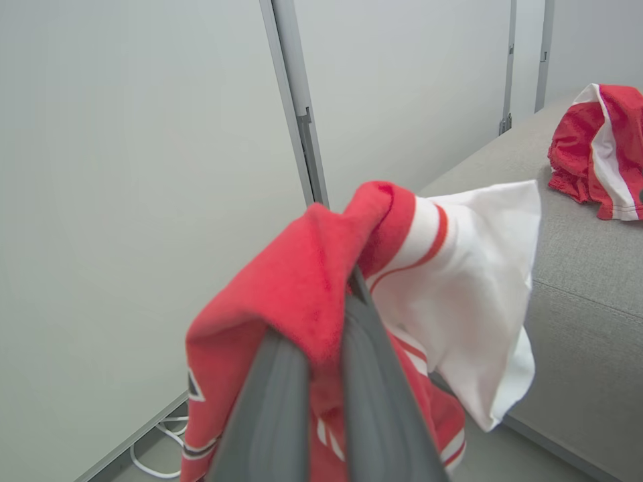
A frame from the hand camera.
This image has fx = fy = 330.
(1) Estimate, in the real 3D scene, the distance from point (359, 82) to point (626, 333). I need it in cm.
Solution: 69.4
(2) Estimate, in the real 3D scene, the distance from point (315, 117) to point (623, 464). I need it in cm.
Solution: 72.9
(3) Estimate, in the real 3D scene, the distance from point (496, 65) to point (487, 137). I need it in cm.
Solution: 27.8
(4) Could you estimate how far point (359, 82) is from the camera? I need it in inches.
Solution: 30.1
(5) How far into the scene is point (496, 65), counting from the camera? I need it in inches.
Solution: 47.9
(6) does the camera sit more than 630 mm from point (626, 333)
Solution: No
